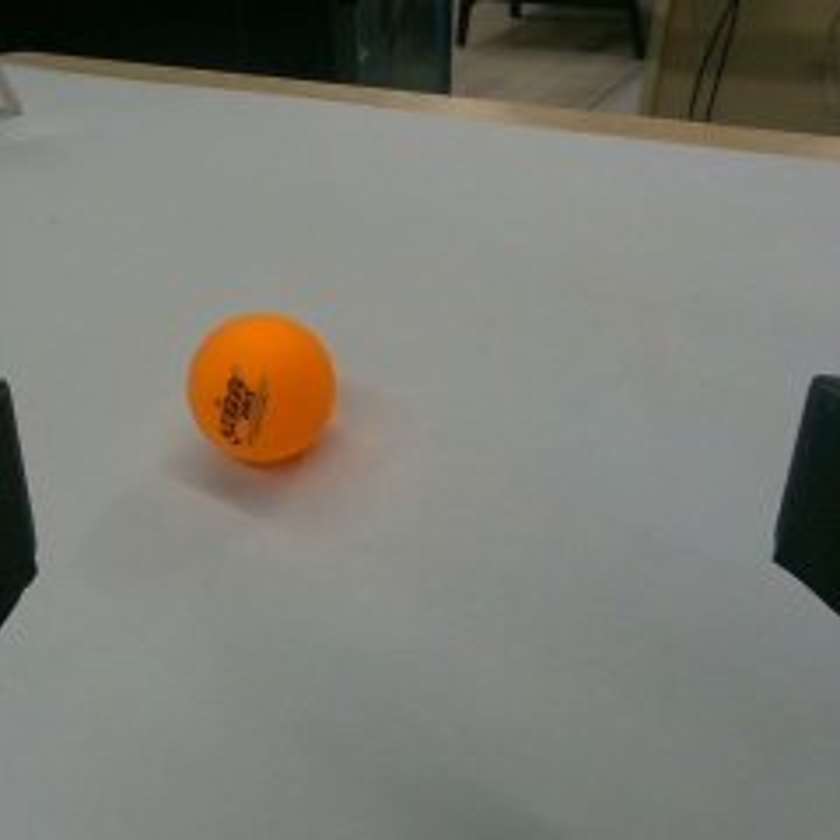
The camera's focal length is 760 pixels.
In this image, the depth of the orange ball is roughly 188 millimeters.
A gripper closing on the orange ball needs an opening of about 37 millimeters.
